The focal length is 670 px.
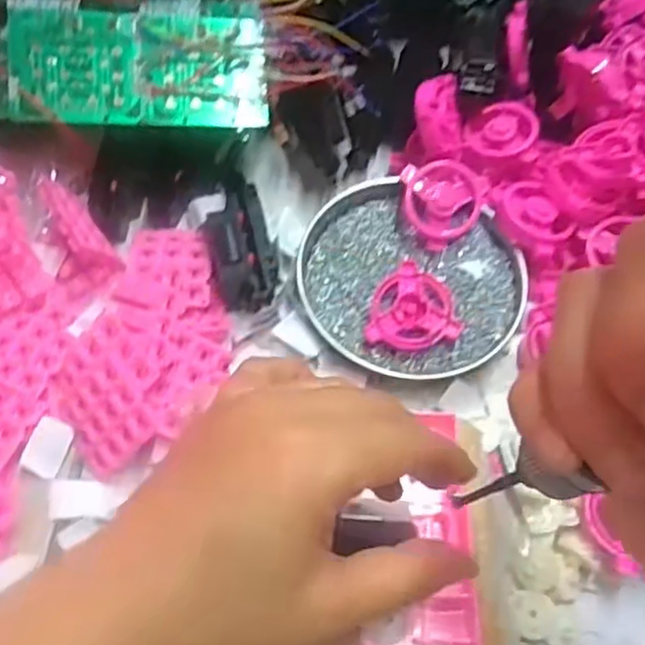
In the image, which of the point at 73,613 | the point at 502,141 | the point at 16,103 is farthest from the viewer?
the point at 502,141

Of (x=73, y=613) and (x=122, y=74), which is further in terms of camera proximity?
(x=122, y=74)

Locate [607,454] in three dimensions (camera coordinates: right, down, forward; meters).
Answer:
(0.060, 0.028, 0.141)

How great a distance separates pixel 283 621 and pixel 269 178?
12.93 inches

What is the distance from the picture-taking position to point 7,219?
1.226 ft

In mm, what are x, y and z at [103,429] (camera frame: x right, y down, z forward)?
(-116, 57, 351)

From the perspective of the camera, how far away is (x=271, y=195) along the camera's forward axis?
1.486 feet

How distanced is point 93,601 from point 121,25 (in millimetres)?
330

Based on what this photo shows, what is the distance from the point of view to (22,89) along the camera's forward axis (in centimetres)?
37.6

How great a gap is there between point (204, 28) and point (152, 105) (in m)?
0.059

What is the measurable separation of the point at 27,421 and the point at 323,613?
22.9 centimetres

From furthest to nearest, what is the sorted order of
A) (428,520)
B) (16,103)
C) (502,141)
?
(502,141)
(16,103)
(428,520)

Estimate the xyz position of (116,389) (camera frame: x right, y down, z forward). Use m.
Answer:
(-0.106, 0.034, 0.341)

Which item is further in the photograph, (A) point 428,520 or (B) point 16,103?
(B) point 16,103

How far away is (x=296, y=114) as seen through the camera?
0.435 meters

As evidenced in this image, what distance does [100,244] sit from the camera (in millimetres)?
396

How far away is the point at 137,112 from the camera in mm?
390

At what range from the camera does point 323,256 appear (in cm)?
42.8

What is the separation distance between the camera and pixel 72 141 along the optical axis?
1.275ft

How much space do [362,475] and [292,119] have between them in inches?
11.75

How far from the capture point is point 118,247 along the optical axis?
1.373 feet

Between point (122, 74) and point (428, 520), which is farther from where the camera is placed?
point (122, 74)

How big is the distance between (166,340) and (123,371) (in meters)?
0.028
